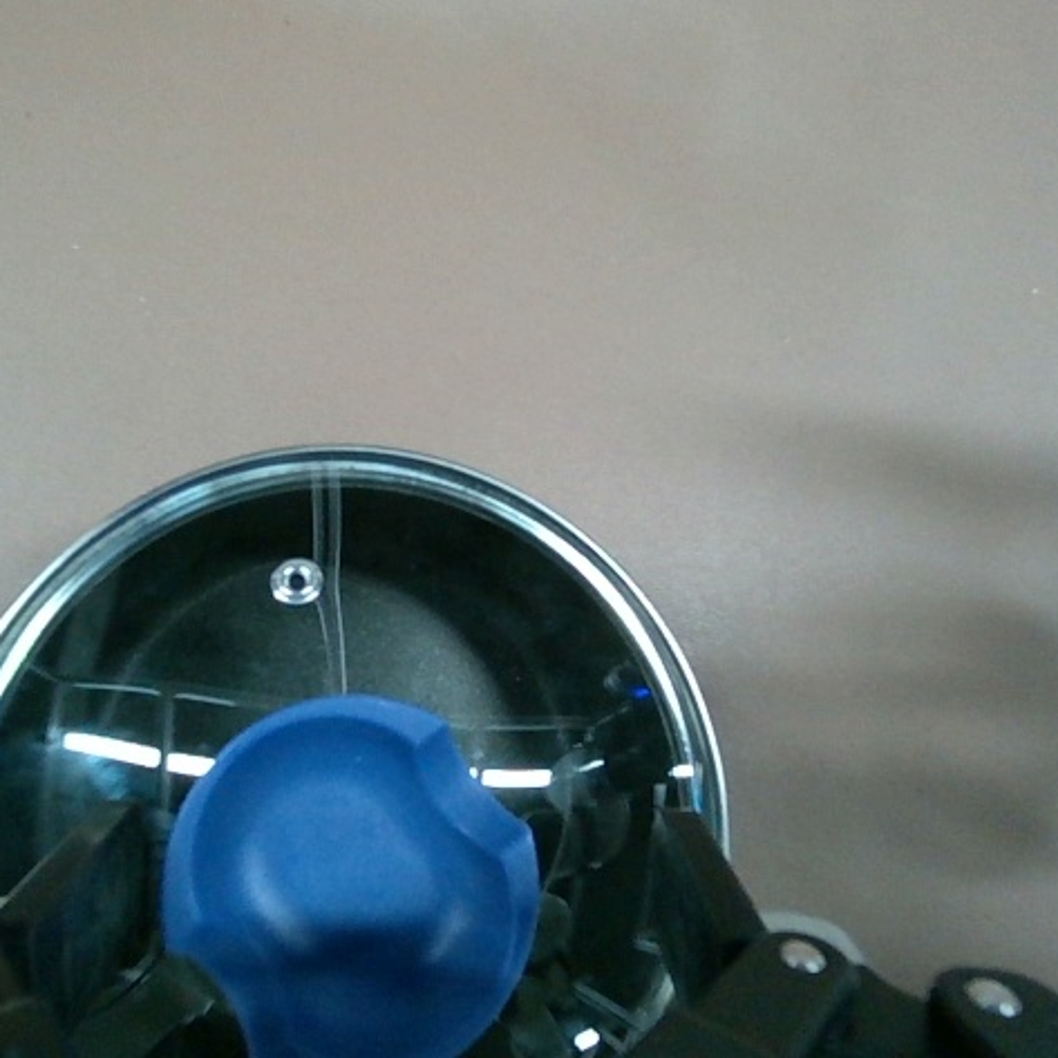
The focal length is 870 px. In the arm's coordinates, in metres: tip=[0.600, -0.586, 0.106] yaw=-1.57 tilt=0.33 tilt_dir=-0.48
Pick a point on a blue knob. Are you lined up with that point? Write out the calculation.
Blue knob: pixel (350, 884)
Going straight down, the gripper lands at: (399, 858)
Gap right in the picture ≈ -0.010 m
Gap up in the picture ≈ -0.001 m
Picture right, in the arm's axes = (cos(yaw), sin(yaw)) = (cos(-1.57), sin(-1.57)) = (0.001, -1.000)
Picture up, in the arm's axes = (-sin(yaw), cos(yaw)) = (1.000, 0.001)
Move = gap right · picture right + gap up · picture up = -0.010 · (0.001, -1.000) + (-0.001) · (1.000, 0.001) = (-0.001, 0.010) m
Target = tip + move = (0.600, -0.586) + (-0.001, 0.010) = (0.599, -0.576) m
Distance to move = √((-0.001)² + 0.010²) = 0.010 m
Lined up (within 0.02 m)? 0.010 < 0.02, so yes
